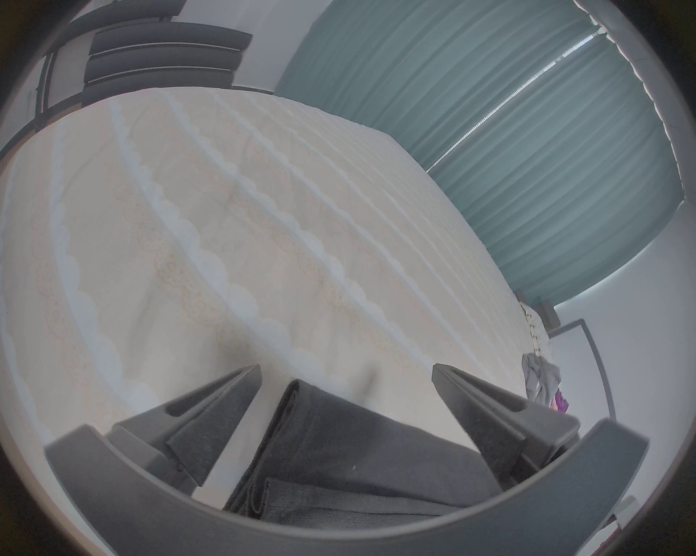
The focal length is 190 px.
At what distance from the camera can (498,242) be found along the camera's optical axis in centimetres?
125.6

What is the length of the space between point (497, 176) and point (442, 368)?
5.231 feet

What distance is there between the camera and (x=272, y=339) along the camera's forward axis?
10.7 centimetres

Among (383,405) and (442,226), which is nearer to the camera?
(383,405)

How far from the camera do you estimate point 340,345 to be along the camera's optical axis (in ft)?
0.44

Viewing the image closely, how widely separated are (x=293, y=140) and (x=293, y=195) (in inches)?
5.48

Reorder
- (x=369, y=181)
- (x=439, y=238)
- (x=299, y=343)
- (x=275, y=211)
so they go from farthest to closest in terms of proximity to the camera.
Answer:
(x=439, y=238) → (x=369, y=181) → (x=275, y=211) → (x=299, y=343)

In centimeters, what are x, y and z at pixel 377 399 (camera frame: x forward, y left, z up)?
(12.8, -2.2, -9.3)

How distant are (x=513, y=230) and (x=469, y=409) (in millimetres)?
1712

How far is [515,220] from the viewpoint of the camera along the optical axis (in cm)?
110.8

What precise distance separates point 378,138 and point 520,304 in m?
1.51

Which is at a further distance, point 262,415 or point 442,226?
point 442,226

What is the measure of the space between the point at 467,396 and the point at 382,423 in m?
0.08

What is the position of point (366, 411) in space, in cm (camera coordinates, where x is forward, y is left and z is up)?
(11.3, -1.3, -9.2)

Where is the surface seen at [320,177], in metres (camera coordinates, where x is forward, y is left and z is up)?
(0.228, 0.036, 0.132)

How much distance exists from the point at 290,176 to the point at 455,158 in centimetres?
146.0

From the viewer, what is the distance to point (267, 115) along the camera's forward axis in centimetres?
23.7

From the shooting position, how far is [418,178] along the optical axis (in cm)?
68.5

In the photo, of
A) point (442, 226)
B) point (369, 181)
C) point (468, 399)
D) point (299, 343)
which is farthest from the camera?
point (442, 226)

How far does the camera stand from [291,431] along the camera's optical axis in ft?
0.27

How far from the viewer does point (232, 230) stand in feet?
0.40

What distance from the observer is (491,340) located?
1.095ft

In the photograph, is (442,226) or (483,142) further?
(483,142)
